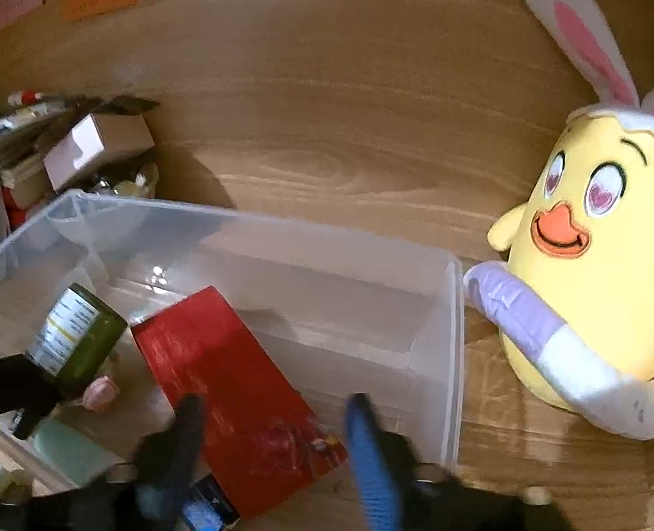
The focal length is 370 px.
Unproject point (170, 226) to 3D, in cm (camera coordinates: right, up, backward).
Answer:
(-9.2, 2.5, -20.4)

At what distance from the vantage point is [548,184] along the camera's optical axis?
179 millimetres

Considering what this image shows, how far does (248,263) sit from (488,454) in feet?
0.567

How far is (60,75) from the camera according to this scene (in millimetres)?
261

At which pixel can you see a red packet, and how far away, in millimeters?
(237, 389), 159 millimeters

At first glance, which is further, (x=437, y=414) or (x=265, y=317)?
(x=265, y=317)

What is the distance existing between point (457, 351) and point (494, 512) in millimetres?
69

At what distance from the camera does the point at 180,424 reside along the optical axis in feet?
0.275

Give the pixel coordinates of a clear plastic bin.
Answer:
(451, 371)

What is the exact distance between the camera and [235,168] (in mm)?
300

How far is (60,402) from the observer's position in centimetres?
14.6

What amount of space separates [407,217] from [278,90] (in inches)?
5.58

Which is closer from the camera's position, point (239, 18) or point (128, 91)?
point (239, 18)

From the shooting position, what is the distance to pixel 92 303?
0.157 m

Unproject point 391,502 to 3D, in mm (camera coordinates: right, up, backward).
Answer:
(16, -51, -67)

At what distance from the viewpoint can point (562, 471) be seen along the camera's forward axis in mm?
155

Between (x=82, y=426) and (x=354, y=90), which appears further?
(x=354, y=90)

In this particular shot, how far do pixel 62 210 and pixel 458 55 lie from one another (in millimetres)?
290

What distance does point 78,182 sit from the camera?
25.0cm

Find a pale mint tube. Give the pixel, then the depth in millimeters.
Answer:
(71, 454), 126 millimeters

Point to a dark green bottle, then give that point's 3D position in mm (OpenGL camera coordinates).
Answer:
(80, 338), at (-121, -33, -149)
